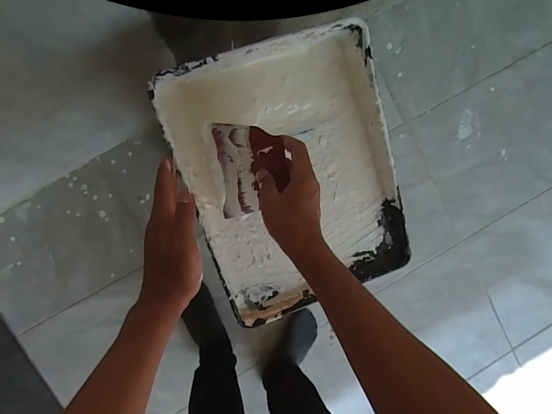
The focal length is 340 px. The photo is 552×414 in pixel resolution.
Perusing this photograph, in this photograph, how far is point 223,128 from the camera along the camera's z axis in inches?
16.40

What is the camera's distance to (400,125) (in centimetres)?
96.8

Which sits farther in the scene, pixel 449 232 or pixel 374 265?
pixel 449 232

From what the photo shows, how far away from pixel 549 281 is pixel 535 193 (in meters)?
0.283

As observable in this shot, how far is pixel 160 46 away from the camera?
51.6cm

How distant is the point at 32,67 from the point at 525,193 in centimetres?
121.6

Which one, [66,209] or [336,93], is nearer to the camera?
[336,93]

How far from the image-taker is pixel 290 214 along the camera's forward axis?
0.349m

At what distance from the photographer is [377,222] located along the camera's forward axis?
52.2 cm

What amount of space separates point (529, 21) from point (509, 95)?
219 mm

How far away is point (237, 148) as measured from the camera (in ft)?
1.381

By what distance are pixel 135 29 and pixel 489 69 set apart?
985 millimetres

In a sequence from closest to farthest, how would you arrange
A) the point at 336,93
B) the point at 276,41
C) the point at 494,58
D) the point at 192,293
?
1. the point at 192,293
2. the point at 276,41
3. the point at 336,93
4. the point at 494,58

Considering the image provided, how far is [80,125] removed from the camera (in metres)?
0.663

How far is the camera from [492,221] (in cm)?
102.4

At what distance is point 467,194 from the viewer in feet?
3.311

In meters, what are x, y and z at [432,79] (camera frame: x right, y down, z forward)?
(0.436, -0.355, 0.954)

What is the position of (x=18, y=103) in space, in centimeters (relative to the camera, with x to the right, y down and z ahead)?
(-34.8, -14.0, 46.4)

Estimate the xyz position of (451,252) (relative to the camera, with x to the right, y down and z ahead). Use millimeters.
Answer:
(520, 135, 1012)

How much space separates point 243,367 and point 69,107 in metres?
0.775

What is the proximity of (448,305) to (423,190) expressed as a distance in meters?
0.353

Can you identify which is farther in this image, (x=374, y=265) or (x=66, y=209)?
(x=66, y=209)

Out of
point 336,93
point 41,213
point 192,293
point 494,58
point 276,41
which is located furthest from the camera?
point 494,58
